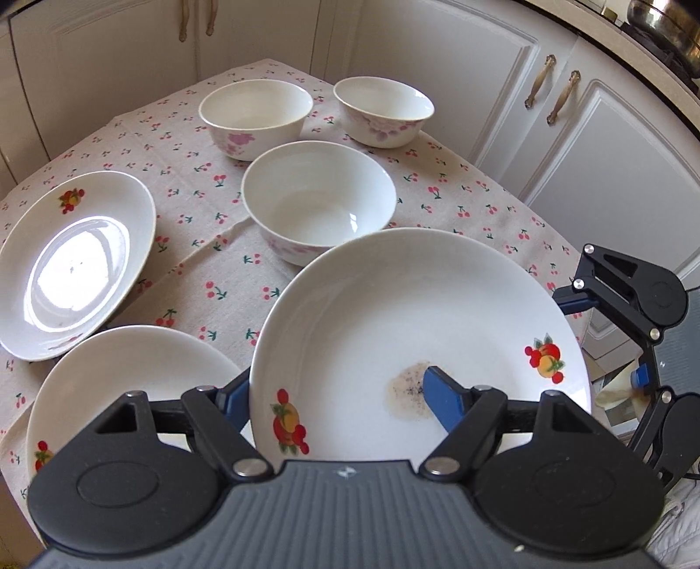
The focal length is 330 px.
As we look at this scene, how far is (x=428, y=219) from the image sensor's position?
296 millimetres

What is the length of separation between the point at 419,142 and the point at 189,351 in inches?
13.45

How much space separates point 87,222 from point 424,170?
0.353 meters

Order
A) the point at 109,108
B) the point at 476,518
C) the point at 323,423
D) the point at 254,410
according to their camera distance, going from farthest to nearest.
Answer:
1. the point at 109,108
2. the point at 323,423
3. the point at 254,410
4. the point at 476,518

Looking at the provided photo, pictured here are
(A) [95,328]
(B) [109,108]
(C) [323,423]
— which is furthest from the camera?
(B) [109,108]

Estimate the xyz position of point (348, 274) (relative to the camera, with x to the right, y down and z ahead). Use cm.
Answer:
(0.1, -1.0, 16.3)

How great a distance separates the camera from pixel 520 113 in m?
0.557

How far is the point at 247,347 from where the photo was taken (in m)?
0.209

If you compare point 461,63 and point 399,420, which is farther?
point 461,63

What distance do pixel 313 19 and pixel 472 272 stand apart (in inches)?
36.07

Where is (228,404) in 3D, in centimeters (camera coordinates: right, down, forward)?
(-4.1, 3.8, 10.4)

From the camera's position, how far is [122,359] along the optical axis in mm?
163

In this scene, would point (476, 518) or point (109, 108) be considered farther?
point (109, 108)

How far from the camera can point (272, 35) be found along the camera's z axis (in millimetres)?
625

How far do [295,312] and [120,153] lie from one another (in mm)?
324

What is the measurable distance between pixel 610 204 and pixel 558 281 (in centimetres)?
46.3

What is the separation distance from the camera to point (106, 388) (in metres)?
0.158

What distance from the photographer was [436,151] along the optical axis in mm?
359

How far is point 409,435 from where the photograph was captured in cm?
14.4

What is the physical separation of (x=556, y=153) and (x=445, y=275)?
0.624 m

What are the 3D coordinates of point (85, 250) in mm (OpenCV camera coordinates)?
(-233, -39, 220)

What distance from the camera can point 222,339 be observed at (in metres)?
0.209

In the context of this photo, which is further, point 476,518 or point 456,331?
point 456,331
